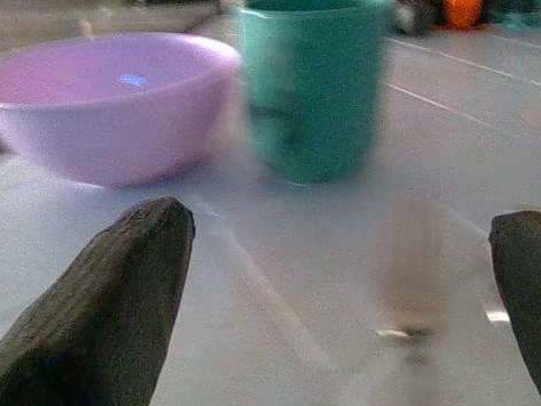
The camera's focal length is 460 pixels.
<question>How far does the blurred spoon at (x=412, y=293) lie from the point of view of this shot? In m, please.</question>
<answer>About 0.177 m.</answer>
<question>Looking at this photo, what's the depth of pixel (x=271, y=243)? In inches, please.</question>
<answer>I'd say 8.3 in.</answer>
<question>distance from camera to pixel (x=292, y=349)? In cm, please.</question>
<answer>Around 15.9 cm.</answer>
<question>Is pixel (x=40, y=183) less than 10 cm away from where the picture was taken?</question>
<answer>No.</answer>
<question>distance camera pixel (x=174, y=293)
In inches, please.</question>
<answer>Roughly 3.6 in from the viewpoint.</answer>
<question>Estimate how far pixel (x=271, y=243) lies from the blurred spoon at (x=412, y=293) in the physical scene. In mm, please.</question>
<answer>I get 67 mm.</answer>
